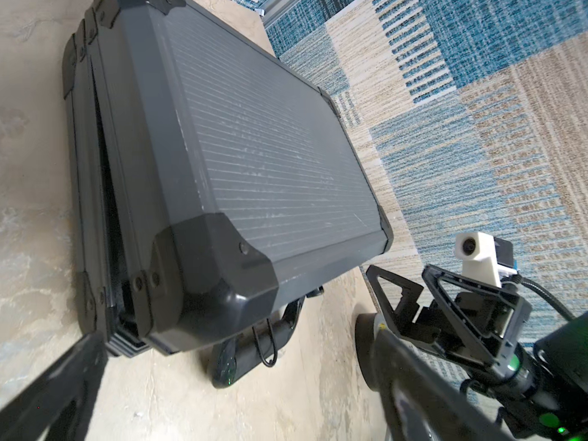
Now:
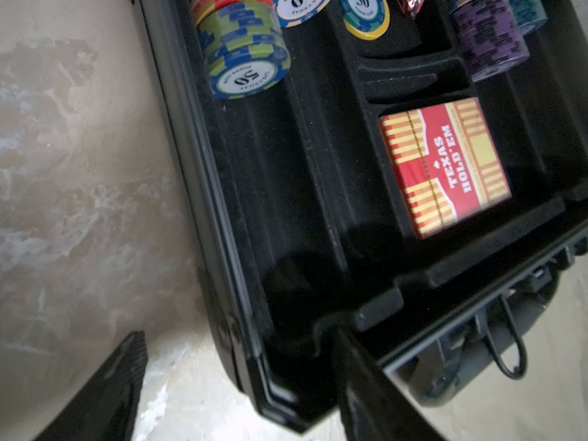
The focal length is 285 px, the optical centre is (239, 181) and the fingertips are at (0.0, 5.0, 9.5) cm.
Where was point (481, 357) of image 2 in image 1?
[251, 353]
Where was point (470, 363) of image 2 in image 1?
[244, 356]
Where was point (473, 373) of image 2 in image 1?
[247, 366]
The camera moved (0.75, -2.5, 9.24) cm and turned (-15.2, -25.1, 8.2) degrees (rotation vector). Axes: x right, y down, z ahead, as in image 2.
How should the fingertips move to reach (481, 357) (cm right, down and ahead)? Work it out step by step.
Same point in image 1: (251, 353)
Lens distortion: small
Corrected for the turn = (251, 353) rotated by (15.2, 25.1, -8.2) degrees = (399, 265)
Shift in y = 265 - 357 = -92 px
Pixels from centre = 265 - 181 = 84 px
Depth = (focal length * move down - pixels from centre * move ahead) / shift = (285 * (-2.5) - 84 * 9.24) / (-92) = (-712.5 - 776.16) / (-92) = -1488.66 / (-92) = 16.2 cm
Right of the camera ~ 13.9 cm
Down from the camera ~ 9.4 cm
From the fingertips = (right, down, depth) - fingertips = (13.9, 9.4, 16.2) - (0.0, 5.0, 9.5) = (13.9, 4.4, 6.7) cm
Between the fingers? no
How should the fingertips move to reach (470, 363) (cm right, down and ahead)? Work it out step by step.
Same point in image 1: (244, 356)
Lens distortion: small
Corrected for the turn = (244, 356) rotated by (15.2, 25.1, -8.2) degrees = (391, 267)
Shift in y = 267 - 363 = -96 px
Pixels from centre = 267 - 181 = 86 px
Depth = (focal length * move down - pixels from centre * move ahead) / shift = (285 * (-2.5) - 86 * 9.24) / (-96) = (-712.5 - 794.64) / (-96) = -1507.14 / (-96) = 15.7 cm
Right of the camera ~ 12.8 cm
Down from the camera ~ 9.5 cm
From the fingertips = (right, down, depth) - fingertips = (12.8, 9.5, 15.7) - (0.0, 5.0, 9.5) = (12.8, 4.5, 6.2) cm
Between the fingers? no
